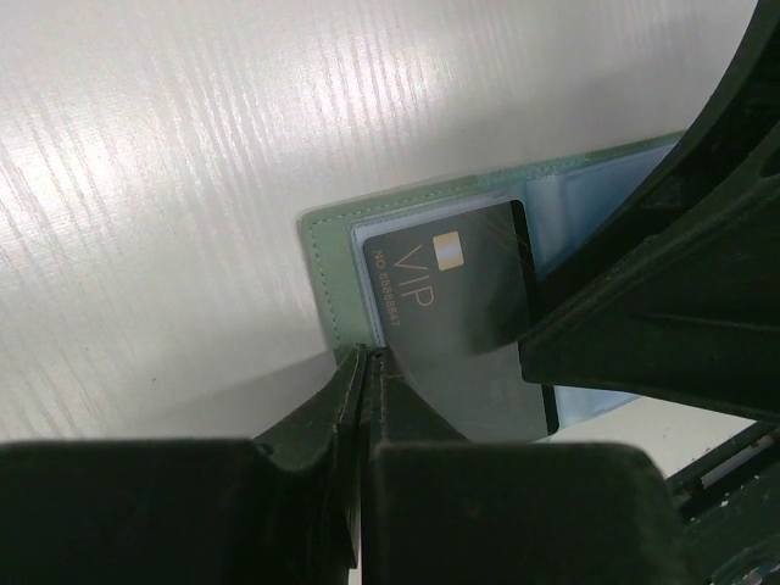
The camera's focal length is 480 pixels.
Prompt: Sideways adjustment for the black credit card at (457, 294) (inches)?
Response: right by 1.1

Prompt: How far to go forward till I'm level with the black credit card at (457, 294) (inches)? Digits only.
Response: 0.8

